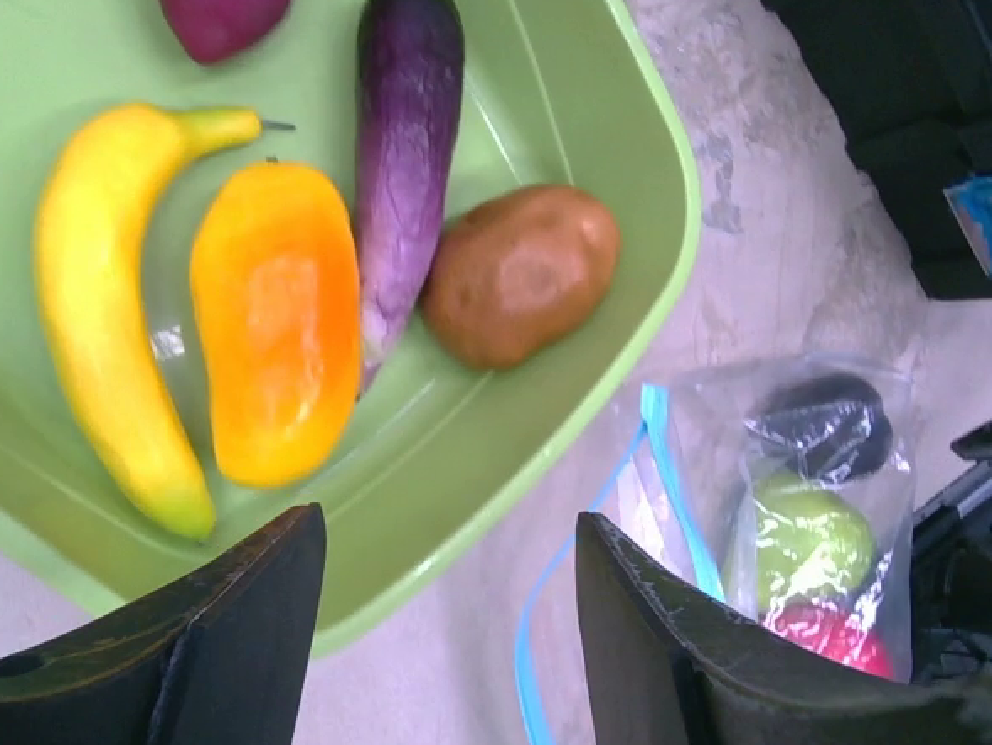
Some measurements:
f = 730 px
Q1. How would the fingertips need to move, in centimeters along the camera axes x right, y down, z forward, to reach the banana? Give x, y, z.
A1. (-11.2, -10.9, 9.5)

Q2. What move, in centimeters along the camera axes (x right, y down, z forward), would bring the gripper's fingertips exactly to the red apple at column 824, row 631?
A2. (18.9, 9.8, 23.9)

